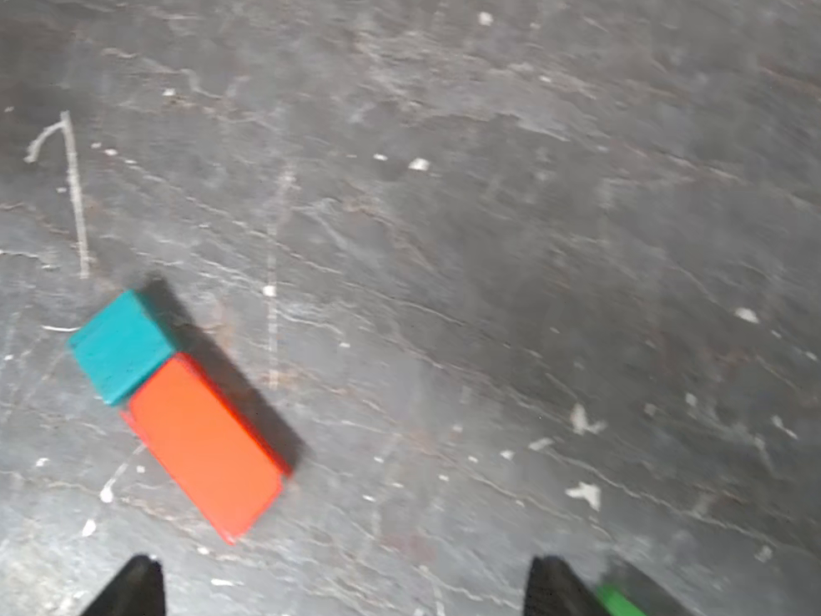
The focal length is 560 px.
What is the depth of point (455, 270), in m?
0.221
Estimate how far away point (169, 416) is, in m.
0.201
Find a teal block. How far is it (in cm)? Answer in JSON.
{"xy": [124, 348], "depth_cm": 20.7}
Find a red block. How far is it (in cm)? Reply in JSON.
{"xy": [196, 435], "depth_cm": 19.9}
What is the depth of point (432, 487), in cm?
20.7
